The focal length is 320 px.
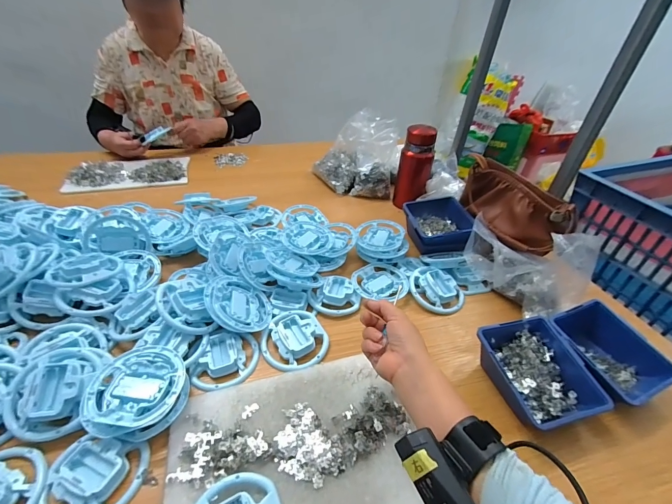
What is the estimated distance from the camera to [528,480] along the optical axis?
0.849 feet

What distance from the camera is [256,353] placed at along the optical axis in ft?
1.612

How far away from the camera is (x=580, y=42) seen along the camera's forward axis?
5.382 ft

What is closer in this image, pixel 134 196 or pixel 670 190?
pixel 134 196

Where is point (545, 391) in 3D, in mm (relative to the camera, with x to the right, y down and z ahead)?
(278, 186, 431)

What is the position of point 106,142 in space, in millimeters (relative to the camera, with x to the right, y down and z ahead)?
(-715, -339, 1008)

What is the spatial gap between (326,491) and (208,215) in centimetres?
60.6

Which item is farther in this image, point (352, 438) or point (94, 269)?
point (94, 269)

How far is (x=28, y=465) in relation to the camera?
1.172 feet

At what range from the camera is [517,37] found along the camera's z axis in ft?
6.273

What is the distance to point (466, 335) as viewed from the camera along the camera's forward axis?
538mm

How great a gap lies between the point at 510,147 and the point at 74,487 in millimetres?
2155

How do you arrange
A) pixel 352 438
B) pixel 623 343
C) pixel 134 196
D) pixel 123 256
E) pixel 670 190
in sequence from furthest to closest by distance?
1. pixel 670 190
2. pixel 134 196
3. pixel 123 256
4. pixel 623 343
5. pixel 352 438

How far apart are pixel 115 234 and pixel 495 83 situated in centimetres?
180.5

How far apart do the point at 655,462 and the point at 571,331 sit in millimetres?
194

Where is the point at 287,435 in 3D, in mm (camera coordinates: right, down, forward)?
(-59, 223, 394)

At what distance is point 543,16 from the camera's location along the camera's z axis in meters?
1.736

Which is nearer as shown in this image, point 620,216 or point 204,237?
point 204,237

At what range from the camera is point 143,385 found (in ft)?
1.319

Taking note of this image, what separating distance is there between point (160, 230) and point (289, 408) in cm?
46.2

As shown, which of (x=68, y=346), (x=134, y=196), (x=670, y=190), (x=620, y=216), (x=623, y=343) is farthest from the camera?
(x=670, y=190)

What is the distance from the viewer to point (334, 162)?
3.010ft

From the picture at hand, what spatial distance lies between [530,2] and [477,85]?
4.934ft
